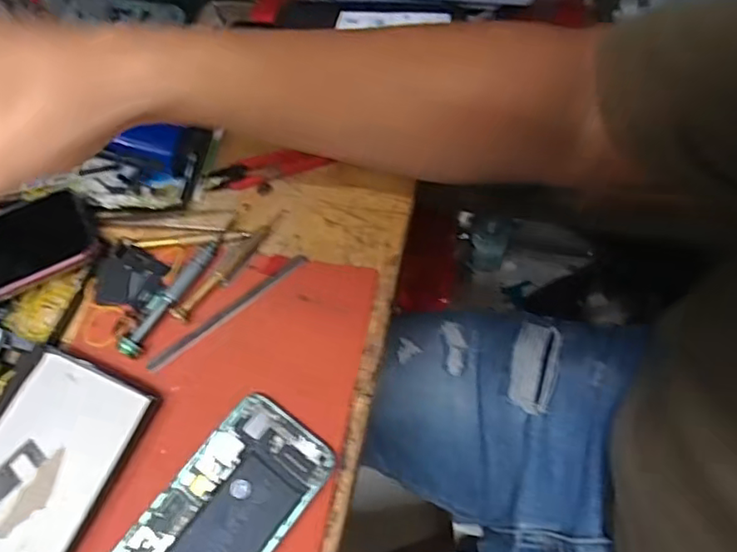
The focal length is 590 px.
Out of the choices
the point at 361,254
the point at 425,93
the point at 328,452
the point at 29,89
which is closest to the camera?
the point at 29,89

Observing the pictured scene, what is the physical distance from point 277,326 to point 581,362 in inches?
11.17

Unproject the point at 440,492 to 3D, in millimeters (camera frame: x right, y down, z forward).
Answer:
(68, 204, 556)

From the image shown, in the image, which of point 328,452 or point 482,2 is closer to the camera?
point 328,452

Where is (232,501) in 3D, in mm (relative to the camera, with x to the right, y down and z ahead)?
(-81, 135, 354)

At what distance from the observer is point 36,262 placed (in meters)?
0.440

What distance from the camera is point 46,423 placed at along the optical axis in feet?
1.258

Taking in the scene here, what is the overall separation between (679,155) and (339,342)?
0.764 feet

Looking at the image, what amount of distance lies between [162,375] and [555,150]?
0.938 feet

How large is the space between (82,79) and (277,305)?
0.668ft

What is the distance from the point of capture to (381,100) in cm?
30.6

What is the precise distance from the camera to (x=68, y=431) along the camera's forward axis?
14.91 inches

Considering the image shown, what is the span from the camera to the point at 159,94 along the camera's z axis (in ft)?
0.846

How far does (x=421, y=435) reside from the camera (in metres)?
0.562

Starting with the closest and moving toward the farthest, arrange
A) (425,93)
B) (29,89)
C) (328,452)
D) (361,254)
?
(29,89) → (425,93) → (328,452) → (361,254)

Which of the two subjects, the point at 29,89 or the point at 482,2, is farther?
the point at 482,2

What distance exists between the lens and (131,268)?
42.9cm

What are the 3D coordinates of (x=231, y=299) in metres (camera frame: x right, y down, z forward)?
(-0.097, 0.017, 0.417)

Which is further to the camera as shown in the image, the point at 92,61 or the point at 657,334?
the point at 657,334

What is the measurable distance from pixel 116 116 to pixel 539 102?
0.676 ft

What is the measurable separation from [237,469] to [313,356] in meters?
0.086

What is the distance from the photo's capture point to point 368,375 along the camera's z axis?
393 millimetres

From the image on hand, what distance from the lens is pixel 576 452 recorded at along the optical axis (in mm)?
484
